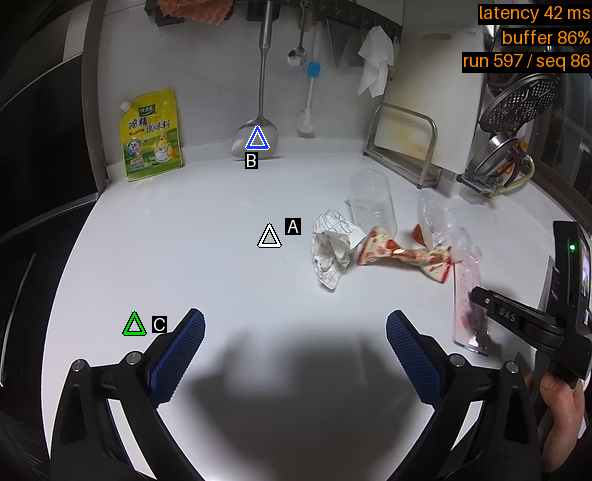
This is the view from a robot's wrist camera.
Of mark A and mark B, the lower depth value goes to mark A.
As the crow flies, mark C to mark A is 177 mm.
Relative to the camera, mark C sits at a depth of 154 mm.
